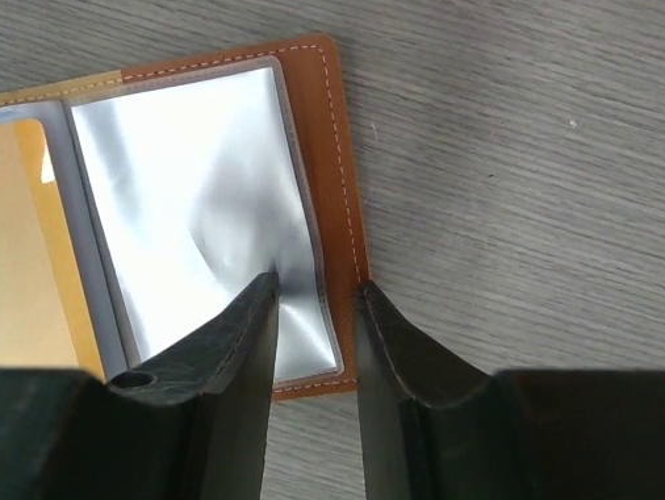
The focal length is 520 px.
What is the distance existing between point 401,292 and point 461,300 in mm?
18

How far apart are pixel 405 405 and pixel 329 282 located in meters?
0.09

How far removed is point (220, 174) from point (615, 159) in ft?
0.36

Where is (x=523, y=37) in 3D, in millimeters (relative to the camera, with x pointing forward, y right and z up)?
(138, 52, 58)

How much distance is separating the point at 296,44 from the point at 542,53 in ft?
0.22

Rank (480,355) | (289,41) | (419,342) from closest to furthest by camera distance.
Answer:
(419,342)
(289,41)
(480,355)

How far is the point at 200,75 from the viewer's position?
0.451 feet

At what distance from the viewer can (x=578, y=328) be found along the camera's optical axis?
6.15 inches

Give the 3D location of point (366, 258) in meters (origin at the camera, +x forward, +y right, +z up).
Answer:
(0.152, 0.010, -0.002)

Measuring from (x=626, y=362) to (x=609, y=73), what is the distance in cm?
8.6

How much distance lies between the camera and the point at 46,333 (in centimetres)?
14.9

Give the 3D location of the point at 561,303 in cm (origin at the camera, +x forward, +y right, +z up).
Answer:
(15.5, 6.8, -1.6)

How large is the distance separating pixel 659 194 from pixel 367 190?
0.08m

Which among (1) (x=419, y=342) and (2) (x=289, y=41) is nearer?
(1) (x=419, y=342)

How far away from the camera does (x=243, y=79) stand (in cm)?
13.7

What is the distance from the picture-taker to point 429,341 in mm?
98

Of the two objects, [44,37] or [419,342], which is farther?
[44,37]

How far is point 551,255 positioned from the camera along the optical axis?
0.15 m

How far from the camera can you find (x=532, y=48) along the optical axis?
0.14 metres

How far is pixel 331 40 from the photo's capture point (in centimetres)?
13.6

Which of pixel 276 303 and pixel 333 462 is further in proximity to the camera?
pixel 333 462

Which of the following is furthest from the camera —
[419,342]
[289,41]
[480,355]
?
[480,355]

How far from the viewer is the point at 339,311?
15.5 cm
